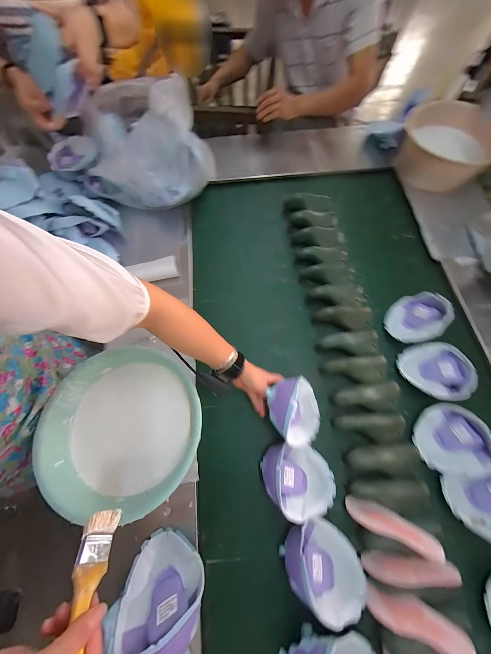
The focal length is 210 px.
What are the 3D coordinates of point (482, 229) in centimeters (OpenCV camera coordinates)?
(73.6, -30.2, 66.5)

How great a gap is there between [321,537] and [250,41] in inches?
67.94

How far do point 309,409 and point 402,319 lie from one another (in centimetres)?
38.2

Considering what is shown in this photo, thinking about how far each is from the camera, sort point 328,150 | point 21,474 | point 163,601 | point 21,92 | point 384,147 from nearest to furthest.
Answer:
point 163,601 → point 21,474 → point 21,92 → point 384,147 → point 328,150

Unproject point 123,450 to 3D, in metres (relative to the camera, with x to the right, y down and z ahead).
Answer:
(-0.263, 0.268, 0.463)

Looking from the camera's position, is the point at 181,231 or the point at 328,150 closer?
the point at 181,231

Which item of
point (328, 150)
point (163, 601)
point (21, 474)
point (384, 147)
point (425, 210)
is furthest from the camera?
point (328, 150)

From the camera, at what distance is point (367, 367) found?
52.8cm

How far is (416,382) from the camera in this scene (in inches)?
21.03

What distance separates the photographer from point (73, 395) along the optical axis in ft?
1.50

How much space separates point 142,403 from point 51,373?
0.619ft

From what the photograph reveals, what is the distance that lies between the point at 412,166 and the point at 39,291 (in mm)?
1061

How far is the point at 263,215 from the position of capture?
2.484ft

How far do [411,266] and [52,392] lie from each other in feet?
3.27

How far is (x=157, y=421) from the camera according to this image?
1.604 feet

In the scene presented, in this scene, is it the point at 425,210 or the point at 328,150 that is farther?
the point at 328,150

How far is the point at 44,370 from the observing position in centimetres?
43.3

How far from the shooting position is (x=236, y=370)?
0.43 m

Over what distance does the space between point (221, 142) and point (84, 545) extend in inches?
46.23

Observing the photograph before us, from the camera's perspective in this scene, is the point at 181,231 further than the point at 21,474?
Yes

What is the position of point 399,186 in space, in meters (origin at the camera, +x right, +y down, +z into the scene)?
(0.555, -0.506, 0.770)

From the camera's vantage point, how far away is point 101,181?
0.67m

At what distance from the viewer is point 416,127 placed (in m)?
0.76
